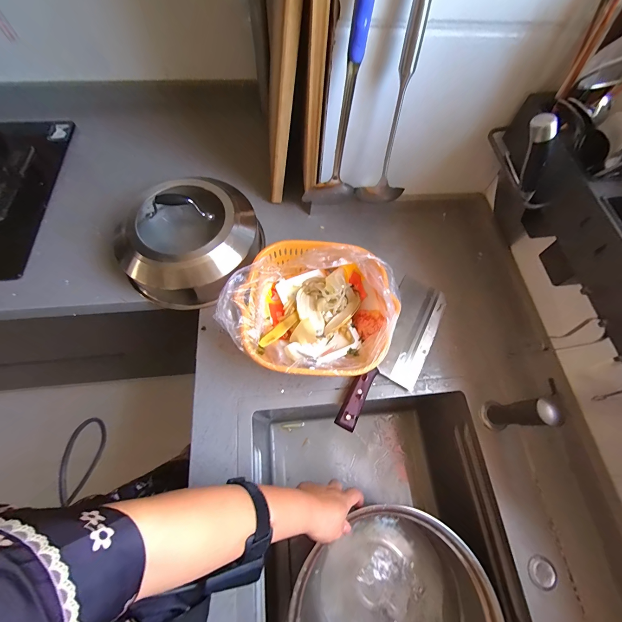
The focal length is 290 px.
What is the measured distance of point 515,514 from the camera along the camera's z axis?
43.4cm

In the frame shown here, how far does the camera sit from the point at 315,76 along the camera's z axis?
0.40m

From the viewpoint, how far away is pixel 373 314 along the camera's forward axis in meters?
0.45

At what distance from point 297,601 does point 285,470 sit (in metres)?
0.21

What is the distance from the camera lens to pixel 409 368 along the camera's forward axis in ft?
1.64

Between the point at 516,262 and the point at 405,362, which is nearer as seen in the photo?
the point at 405,362

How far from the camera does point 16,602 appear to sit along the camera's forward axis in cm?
16.7

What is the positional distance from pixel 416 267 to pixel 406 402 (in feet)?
1.01

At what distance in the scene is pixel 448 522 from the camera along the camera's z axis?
538 millimetres

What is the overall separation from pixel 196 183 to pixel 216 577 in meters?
0.58

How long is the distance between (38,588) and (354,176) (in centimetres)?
62.4

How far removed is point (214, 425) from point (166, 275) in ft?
0.90

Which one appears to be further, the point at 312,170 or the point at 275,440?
the point at 275,440

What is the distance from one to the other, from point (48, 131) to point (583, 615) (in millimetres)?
1302

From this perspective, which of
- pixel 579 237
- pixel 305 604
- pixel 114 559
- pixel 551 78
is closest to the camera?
pixel 114 559

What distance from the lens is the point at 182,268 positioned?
0.51 metres

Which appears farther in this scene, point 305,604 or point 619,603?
point 305,604

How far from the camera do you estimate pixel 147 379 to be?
4.340 feet

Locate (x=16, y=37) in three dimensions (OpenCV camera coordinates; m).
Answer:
(-0.749, -0.696, 0.739)

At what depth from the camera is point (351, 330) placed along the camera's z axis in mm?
479

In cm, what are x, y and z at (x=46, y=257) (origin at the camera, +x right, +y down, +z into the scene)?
(-53.4, -10.8, 58.6)

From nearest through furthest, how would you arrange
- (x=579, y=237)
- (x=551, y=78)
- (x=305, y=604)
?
1. (x=579, y=237)
2. (x=551, y=78)
3. (x=305, y=604)

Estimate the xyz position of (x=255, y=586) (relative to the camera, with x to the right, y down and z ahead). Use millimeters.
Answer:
(-75, 370, 390)
